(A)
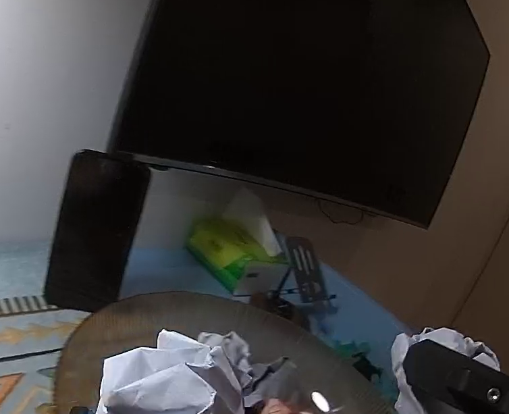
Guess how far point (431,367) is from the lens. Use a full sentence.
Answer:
Looking through the camera, point (431,367) is about 139 millimeters away.
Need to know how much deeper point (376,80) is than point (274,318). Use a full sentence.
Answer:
Relative to the camera, point (376,80) is deeper than point (274,318) by 238 millimeters.
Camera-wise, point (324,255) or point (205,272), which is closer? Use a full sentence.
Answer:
Of point (324,255) and point (205,272), the camera is closer to point (205,272).
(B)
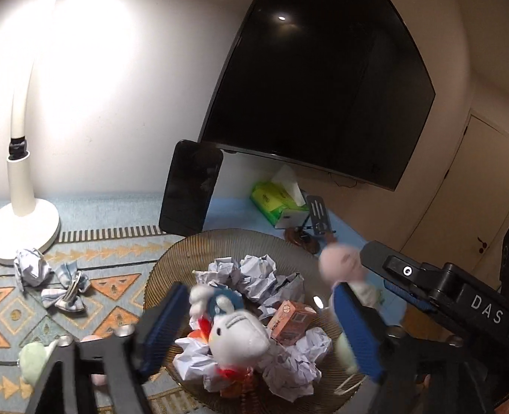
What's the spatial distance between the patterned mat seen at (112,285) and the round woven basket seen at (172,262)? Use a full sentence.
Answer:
In the real scene, the patterned mat seen at (112,285) and the round woven basket seen at (172,262) are separated by 95 millimeters, point to point.
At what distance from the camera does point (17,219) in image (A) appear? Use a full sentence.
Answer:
The photo places point (17,219) in image (A) at a depth of 418 millimeters.
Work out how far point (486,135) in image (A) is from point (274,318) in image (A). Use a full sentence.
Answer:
Going straight from point (486,135) in image (A) to point (274,318) in image (A) covers 1408 millimeters.
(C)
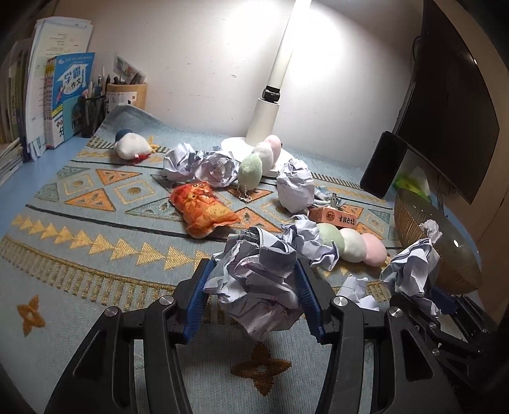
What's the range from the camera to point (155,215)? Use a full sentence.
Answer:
The estimated depth of point (155,215) from the camera is 191 millimeters.
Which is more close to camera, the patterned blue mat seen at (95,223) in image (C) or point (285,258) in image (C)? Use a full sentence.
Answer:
Between the patterned blue mat seen at (95,223) in image (C) and point (285,258) in image (C), the one more in the foreground is point (285,258) in image (C).
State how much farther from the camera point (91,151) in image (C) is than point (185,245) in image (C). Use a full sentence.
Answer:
How much farther point (91,151) in image (C) is than point (185,245) in image (C) from the camera: 77 millimeters.
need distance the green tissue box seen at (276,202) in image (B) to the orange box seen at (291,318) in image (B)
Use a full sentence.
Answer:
The direct distance between the green tissue box seen at (276,202) in image (B) and the orange box seen at (291,318) in image (B) works out to 322 millimeters.
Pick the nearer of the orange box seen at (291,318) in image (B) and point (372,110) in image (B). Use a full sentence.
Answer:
Of the orange box seen at (291,318) in image (B) and point (372,110) in image (B), the shallower in depth is the orange box seen at (291,318) in image (B).
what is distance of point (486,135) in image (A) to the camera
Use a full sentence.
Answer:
Looking through the camera, point (486,135) in image (A) is about 1398 millimeters away.
